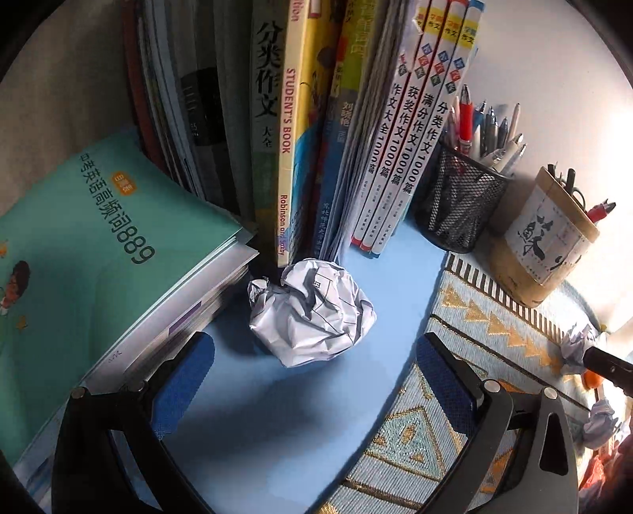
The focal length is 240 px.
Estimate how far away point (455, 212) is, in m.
0.194
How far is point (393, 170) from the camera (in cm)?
13.6
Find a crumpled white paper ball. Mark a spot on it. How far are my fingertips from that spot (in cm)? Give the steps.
Where the fingertips would meet: pixel (313, 327), depth: about 13.1 cm
Crumpled white paper ball: pixel (313, 312), depth: about 10.2 cm
Ahead = object depth - fingertip depth = 10.2 - 13.1 = -2.9 cm
Right of the fingertips: about 0.0 cm
Down from the fingertips: about -1.4 cm
Total distance = sqrt(ahead^2 + right^2 + down^2) = sqrt((-2.9)^2 + 0.0^2 + (-1.4)^2) = 3.2 cm
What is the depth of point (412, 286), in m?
0.175
